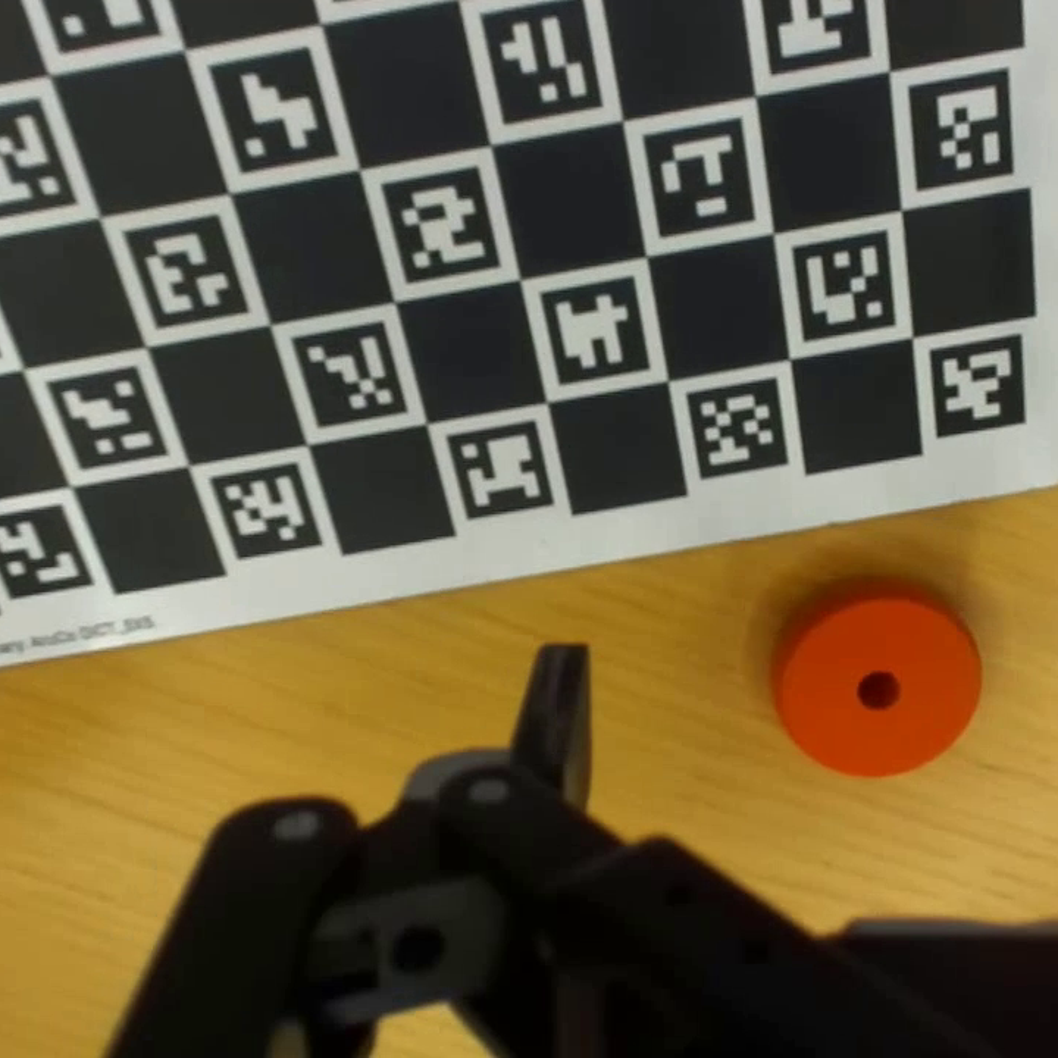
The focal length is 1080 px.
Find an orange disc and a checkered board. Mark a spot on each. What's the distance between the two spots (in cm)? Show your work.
Orange disc: at (880, 659), depth ~ 19.1 cm
Checkered board: at (285, 306), depth ~ 16.9 cm
Offset across the image ~ 11.3 cm
Depth offset = 19.1 - 16.9 = 2.2 cm
Straight-line distance = sqrt(offset across the image**2 + depth offset**2) = sqrt(11.3**2 + 2.2**2) = 11.5 cm
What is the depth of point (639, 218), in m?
0.166
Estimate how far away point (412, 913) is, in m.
0.111
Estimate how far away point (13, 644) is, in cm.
18.9
